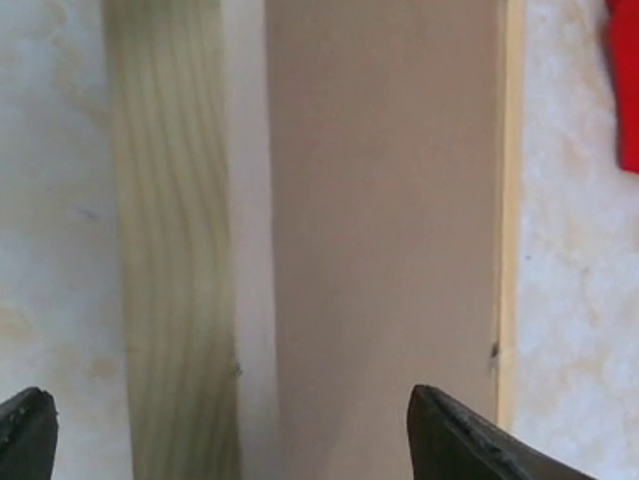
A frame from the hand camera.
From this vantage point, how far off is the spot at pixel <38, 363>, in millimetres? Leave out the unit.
316
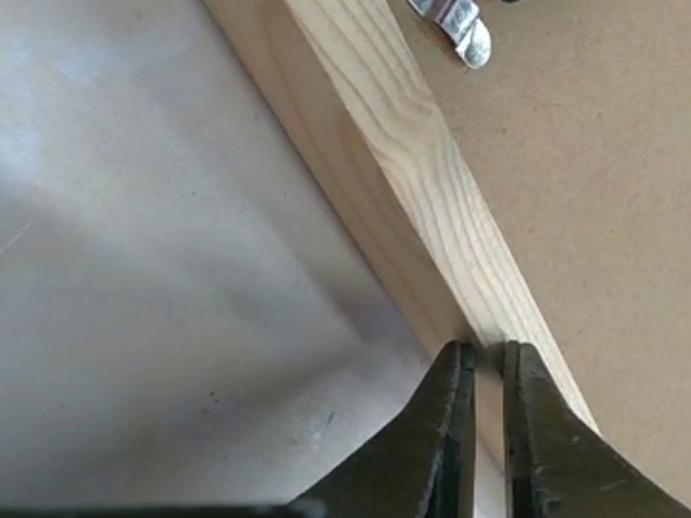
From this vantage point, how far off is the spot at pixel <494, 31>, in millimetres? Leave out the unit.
152
